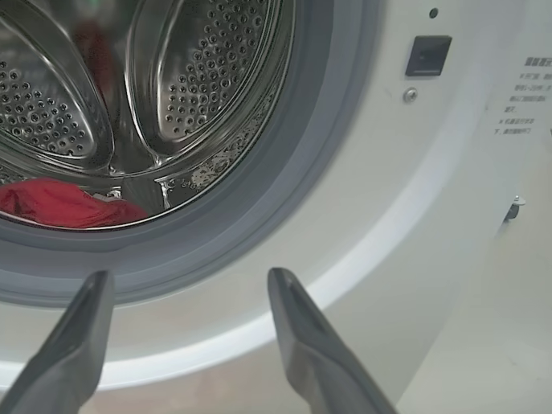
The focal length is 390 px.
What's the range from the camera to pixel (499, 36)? Approximately 21.8 cm.
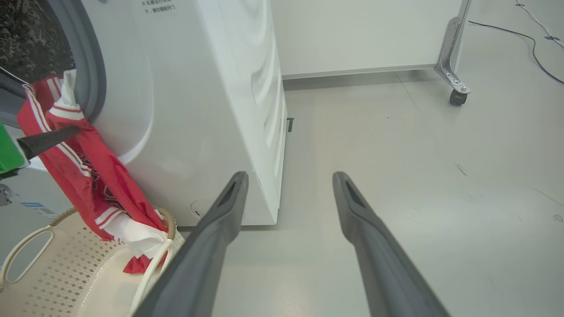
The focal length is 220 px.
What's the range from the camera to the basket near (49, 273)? Approximately 33.1 cm.
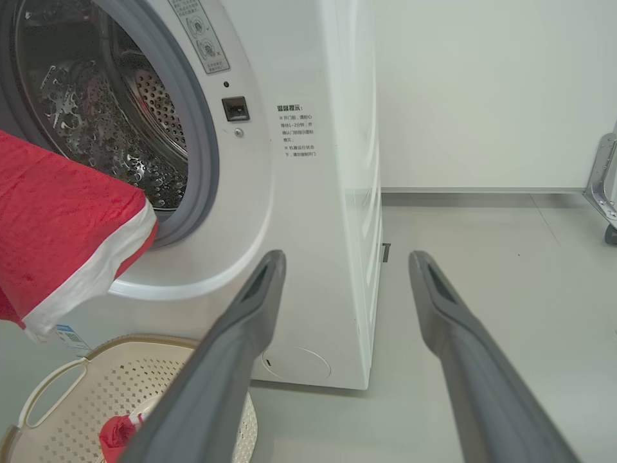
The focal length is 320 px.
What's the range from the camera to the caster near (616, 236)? Approximately 59.1 cm.
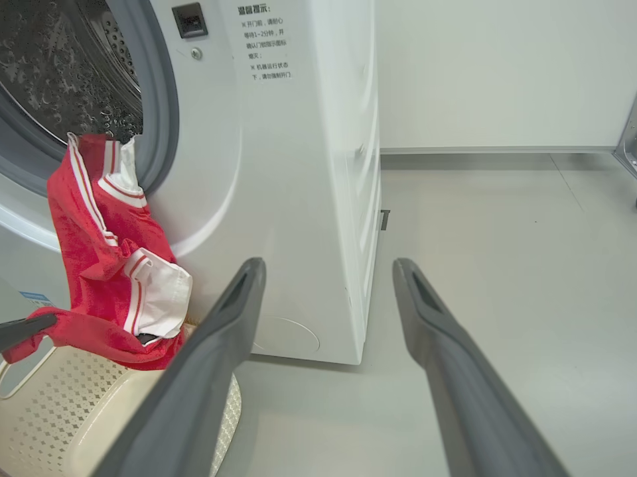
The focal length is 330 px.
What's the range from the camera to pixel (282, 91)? Approximately 20.6 cm.
